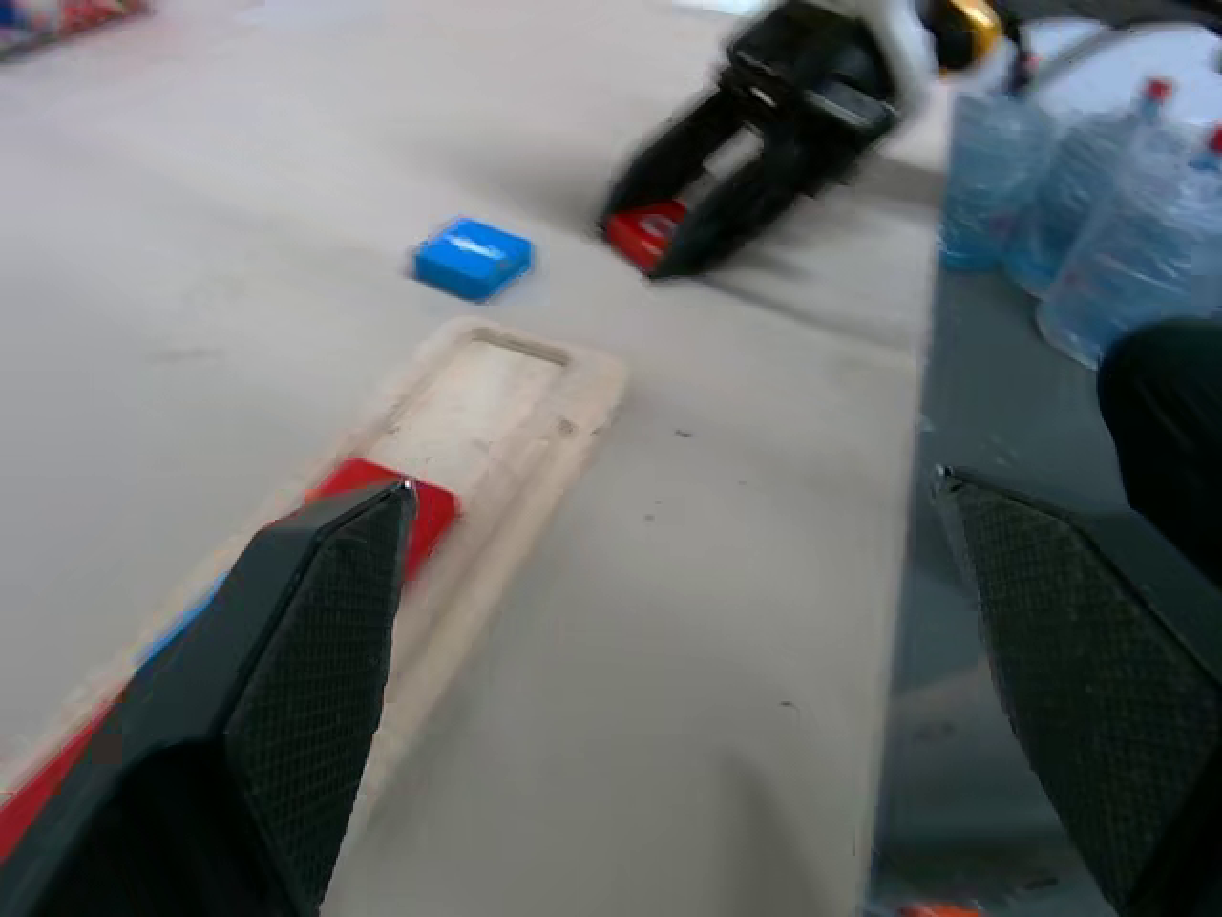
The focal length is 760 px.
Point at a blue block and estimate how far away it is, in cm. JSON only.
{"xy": [472, 258], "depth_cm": 24.4}
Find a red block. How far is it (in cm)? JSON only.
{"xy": [638, 234], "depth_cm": 26.8}
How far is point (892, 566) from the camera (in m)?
0.18
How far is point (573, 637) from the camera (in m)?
0.16
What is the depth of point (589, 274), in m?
0.26
